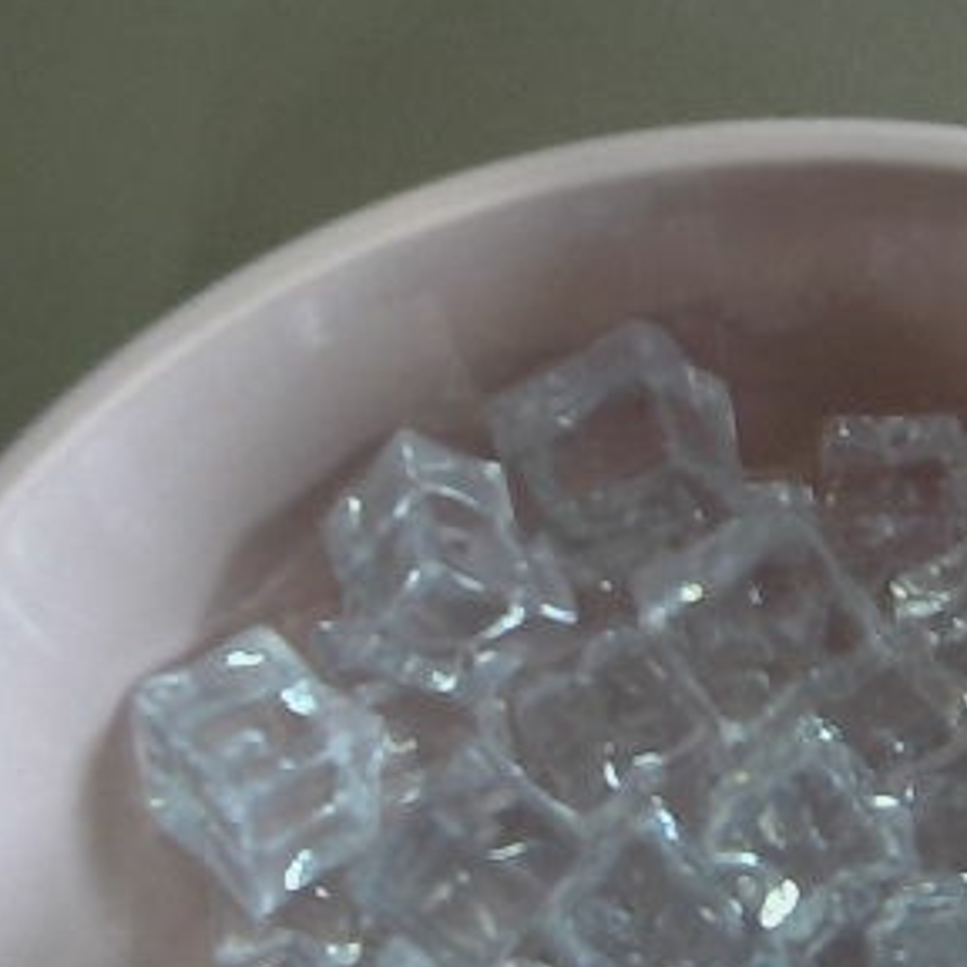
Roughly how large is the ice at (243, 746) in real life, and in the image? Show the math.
Actual size ≈ 3.1 cm
Endpoints: (168, 671), (351, 854)
Apparent size = √((351 − 168)² + (854 − 671)²) = 259 px
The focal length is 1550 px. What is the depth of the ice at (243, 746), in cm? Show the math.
Distance = focal length × actual size ÷ apparent size = 1550 × 3.1 ÷ 259 = 18.6 cm
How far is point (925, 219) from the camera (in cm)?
14.5
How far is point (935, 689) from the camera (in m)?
0.187
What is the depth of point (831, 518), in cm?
19.3
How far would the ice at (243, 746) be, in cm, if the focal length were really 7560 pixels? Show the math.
Distance = focal length × actual size ÷ apparent size = 7560 × 3.1 ÷ 259 = 90.5 cm
